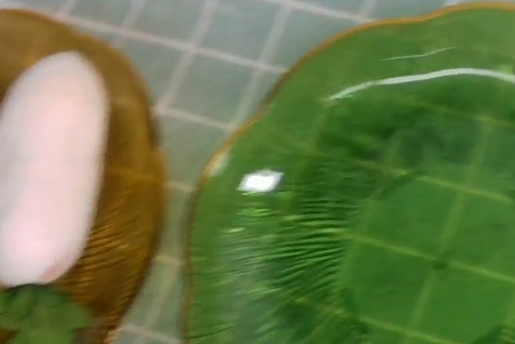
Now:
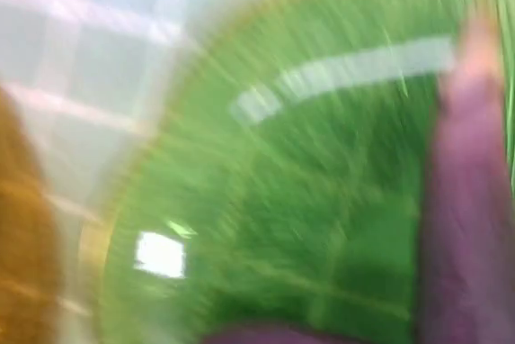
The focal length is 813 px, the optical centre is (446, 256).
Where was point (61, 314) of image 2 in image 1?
[153, 266]
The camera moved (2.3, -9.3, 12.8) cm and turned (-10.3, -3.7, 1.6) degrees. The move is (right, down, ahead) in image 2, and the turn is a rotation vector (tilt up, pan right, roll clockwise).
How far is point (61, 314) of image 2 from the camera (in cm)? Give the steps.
Match in image 1: (153, 266)
Lens distortion: small
Without the rotation = (153, 266) rotated by (10.3, 3.7, -1.6) degrees = (206, 127)
Shift in y = 127 - 314 = -187 px
Pixels from centre = 127 - 256 = -129 px
Depth = (focal length · move down - pixels from centre · move ahead) / shift = (813 · (-9.3) - (-129) · 12.8) / (-187) = (-7560.9 - (-1651.2)) / (-187) = -5909.7 / (-187) = 31.6 cm
